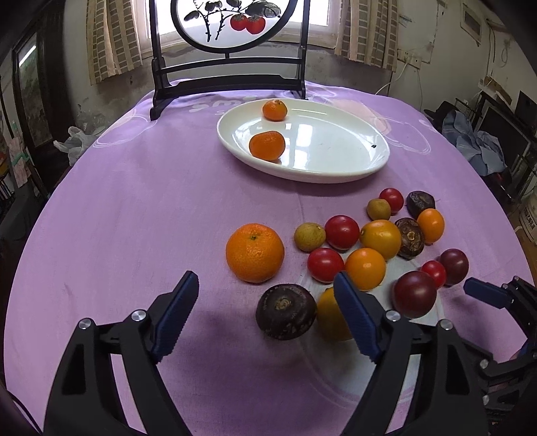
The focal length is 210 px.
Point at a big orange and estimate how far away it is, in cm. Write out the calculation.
Location: (254, 250)
Opposite edges: (235, 231), (274, 274)
Size in the image = √((274 - 235)² + (274 - 231)²) = 58 px
Actual size ≈ 4.3 cm
Distance from the camera = focal length · actual size / size in the image = 210 · 4.3 / 58 = 15.6 cm
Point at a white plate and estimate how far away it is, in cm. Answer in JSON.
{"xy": [331, 146], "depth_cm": 28.7}
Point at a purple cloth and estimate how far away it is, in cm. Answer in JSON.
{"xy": [151, 205], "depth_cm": 20.8}
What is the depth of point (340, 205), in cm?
21.6
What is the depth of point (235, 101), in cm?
40.1
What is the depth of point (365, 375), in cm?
10.9
